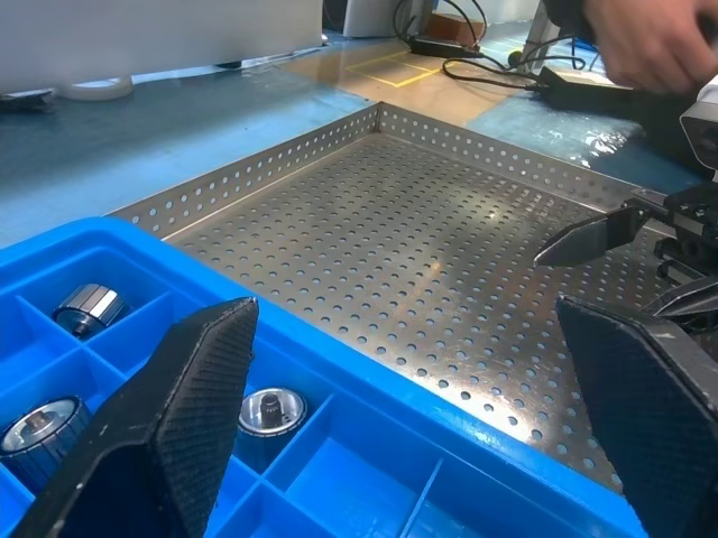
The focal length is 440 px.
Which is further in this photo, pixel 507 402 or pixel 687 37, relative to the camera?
pixel 687 37

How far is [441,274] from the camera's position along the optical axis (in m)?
0.355

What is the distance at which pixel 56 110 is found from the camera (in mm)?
510

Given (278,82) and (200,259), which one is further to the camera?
(278,82)

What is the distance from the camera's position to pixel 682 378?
2.54 inches

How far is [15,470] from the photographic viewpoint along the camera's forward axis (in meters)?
0.172

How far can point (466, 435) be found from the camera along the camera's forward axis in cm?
17.4

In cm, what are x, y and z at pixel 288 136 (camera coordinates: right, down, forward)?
(-8.8, -16.1, 53.7)

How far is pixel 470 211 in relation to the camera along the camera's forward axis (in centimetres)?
44.6

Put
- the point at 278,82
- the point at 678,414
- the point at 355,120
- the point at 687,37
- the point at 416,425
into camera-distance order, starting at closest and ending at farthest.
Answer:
the point at 678,414, the point at 416,425, the point at 687,37, the point at 355,120, the point at 278,82

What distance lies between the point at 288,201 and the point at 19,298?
23.5 centimetres

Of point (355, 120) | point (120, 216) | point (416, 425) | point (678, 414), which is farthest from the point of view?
point (355, 120)

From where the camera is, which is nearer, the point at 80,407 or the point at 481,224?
the point at 80,407

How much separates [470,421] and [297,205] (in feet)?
0.919

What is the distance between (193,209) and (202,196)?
1.3 centimetres

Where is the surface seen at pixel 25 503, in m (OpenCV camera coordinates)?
(-0.123, 0.087, 0.159)

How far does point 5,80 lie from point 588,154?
72.3 cm

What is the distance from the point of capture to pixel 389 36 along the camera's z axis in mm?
1054

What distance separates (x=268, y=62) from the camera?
77.0cm

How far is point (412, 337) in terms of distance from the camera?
0.293 m

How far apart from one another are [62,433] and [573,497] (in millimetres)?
205

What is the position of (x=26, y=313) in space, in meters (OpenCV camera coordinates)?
(-0.172, 0.023, 0.223)

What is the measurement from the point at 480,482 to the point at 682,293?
0.126 meters
